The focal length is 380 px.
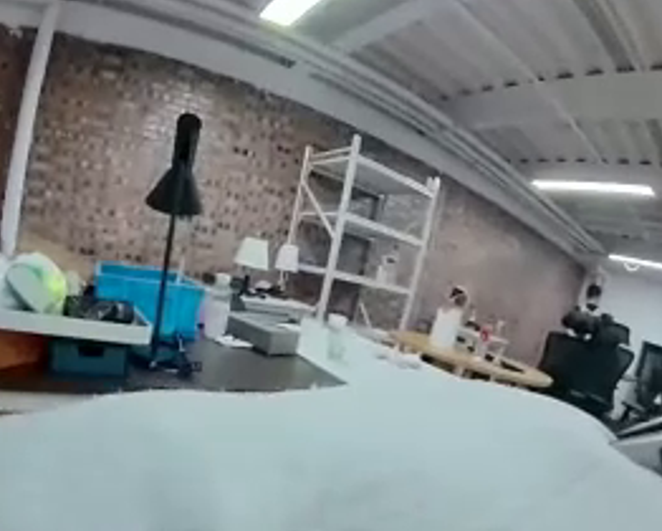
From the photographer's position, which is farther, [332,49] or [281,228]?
[281,228]

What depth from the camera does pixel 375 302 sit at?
12.945ft

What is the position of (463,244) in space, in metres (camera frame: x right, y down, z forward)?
(1.546, -0.272, 4.669)

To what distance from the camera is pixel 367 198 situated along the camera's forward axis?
12.339 ft

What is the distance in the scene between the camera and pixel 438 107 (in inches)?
158.23

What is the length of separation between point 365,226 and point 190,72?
1740mm

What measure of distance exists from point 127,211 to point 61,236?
0.50 meters

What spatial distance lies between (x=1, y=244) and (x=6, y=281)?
6.818ft

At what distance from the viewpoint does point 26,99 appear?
6.309 feet

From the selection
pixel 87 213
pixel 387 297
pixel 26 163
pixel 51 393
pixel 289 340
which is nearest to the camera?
pixel 51 393

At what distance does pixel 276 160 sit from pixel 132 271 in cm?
214.2

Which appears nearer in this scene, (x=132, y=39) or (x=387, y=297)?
(x=132, y=39)

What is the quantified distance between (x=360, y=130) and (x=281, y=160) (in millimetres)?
883

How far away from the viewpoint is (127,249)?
2.50 metres

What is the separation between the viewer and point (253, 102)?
9.929 feet

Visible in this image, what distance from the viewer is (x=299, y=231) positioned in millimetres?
3321

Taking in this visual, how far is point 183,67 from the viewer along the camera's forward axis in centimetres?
267.0

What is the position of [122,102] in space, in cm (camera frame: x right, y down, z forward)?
(-138.3, -122.6, 242.6)

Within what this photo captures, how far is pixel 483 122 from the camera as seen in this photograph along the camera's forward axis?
364.4 centimetres

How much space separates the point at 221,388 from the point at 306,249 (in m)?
2.73

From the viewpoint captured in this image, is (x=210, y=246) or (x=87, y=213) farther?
(x=210, y=246)

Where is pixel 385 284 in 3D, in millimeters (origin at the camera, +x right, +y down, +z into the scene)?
(434, 146, 3165)

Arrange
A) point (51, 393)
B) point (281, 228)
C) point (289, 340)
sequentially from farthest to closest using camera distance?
point (281, 228) → point (289, 340) → point (51, 393)
